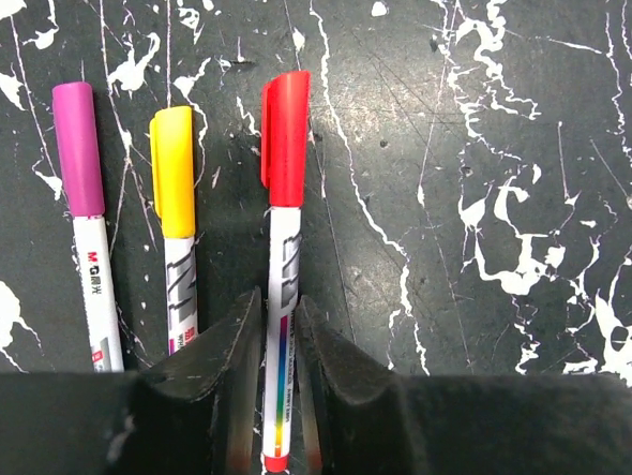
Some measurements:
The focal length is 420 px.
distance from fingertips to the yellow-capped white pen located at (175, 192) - 2 inches
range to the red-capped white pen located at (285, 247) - 5 inches
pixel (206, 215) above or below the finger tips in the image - above
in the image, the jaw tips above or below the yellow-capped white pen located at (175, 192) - below
